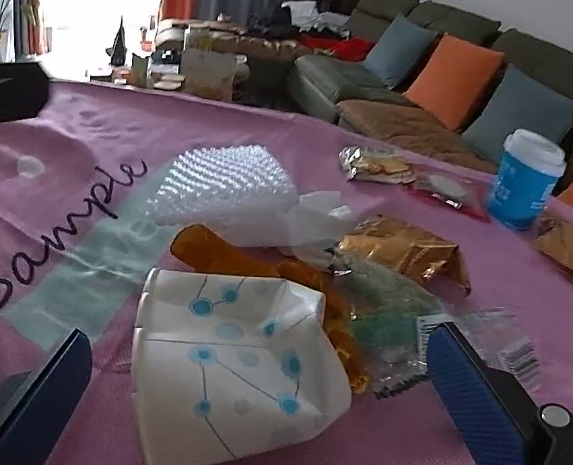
Which is more close to camera, point x=196, y=53 or point x=147, y=198? Point x=147, y=198
Depth reading at point x=231, y=41? (Unit: mm) Write numbers in words. Two thousand one hundred sixty-eight millimetres
Where along the depth axis is point x=284, y=23, counting from the camera? (Unit: mm) Write numbers in words. Two thousand six hundred sixty-one millimetres
